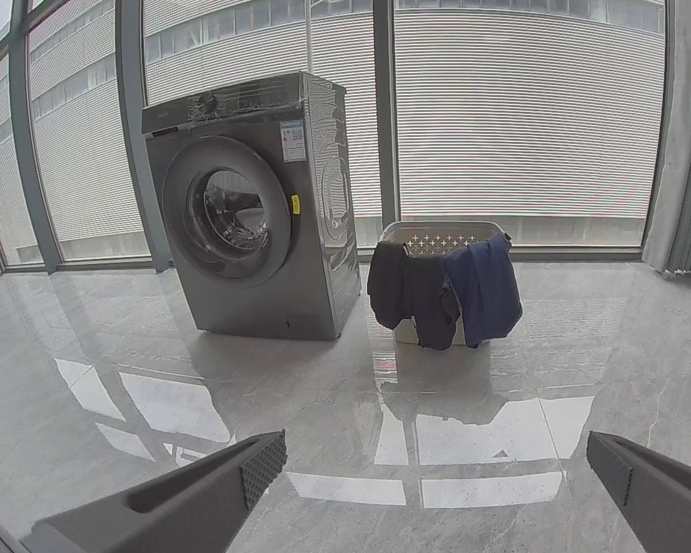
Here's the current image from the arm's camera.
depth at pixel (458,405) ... 30.9 inches.
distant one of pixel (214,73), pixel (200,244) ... Pixel (214,73).
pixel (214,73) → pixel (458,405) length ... 75.6 inches.
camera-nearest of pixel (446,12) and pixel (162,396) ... Pixel (162,396).
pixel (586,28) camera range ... 40.6 inches.
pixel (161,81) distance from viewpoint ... 65.9 inches.
